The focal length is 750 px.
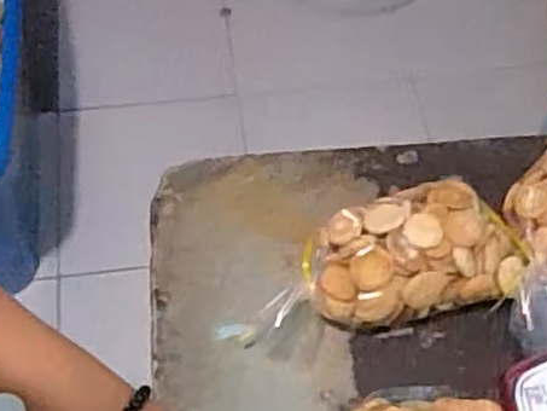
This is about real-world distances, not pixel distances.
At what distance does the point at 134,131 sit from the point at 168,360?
114.1 centimetres

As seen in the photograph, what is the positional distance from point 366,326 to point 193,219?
18.5 centimetres

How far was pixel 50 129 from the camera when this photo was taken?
1.55 metres

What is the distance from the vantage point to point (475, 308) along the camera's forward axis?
63.1 cm

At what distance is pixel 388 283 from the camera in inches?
22.81

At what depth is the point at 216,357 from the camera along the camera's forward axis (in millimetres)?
623

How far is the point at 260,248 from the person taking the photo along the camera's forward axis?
668mm

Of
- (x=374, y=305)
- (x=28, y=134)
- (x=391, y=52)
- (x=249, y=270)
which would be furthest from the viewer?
(x=391, y=52)

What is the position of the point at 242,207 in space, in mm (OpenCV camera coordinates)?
(-29, 2, 688)

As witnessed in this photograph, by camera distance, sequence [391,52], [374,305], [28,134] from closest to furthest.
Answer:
[374,305] → [28,134] → [391,52]

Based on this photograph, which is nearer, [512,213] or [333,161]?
[512,213]

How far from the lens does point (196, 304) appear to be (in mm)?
639

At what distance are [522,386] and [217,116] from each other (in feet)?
4.06

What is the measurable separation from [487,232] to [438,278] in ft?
0.20

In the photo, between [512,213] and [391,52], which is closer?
[512,213]

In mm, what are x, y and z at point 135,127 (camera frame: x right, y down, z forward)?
(-312, -176, 1699)

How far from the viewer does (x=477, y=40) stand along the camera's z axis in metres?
1.85

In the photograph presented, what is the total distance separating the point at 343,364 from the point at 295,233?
125mm

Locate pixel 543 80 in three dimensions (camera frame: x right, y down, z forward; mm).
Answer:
(642, -297, 1808)

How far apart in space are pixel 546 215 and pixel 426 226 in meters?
0.10

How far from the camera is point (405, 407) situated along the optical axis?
1.876 feet

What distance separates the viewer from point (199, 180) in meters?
0.70

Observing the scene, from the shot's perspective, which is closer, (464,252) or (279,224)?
(464,252)
